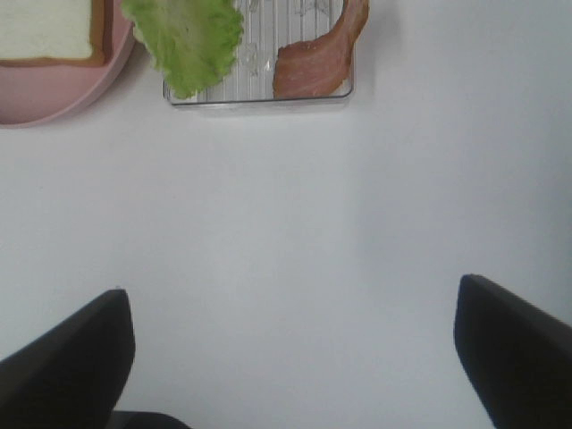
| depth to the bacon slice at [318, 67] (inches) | 13 |
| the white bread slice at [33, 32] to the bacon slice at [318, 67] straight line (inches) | 9 |
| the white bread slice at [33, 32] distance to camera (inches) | 14 |
